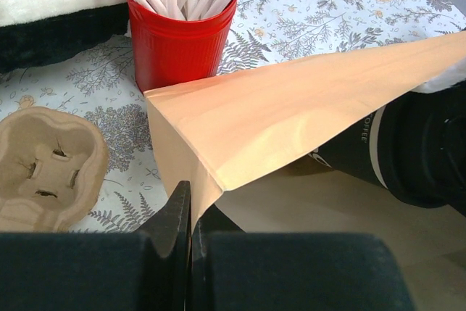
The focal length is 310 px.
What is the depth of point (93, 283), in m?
0.031
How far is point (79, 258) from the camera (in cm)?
3.3
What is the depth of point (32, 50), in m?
0.309
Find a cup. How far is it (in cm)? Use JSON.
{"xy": [177, 46], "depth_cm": 28.9}
